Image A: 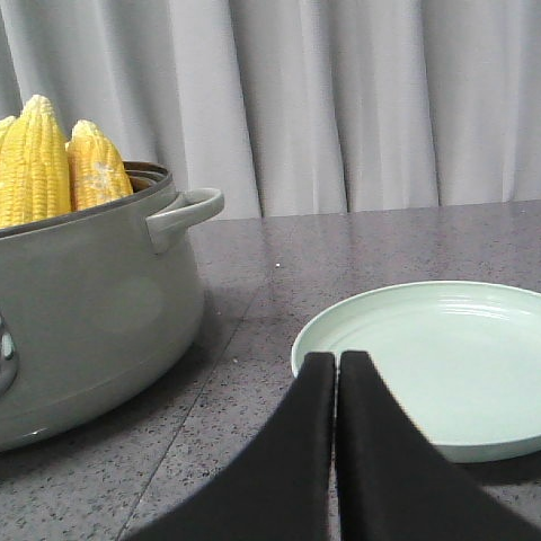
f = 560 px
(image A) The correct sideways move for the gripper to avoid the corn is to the right.
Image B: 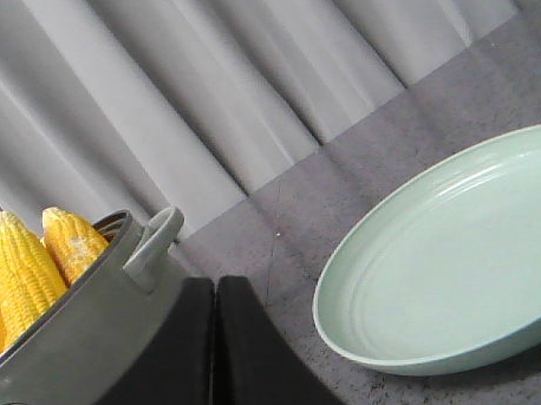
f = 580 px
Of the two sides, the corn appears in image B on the left.
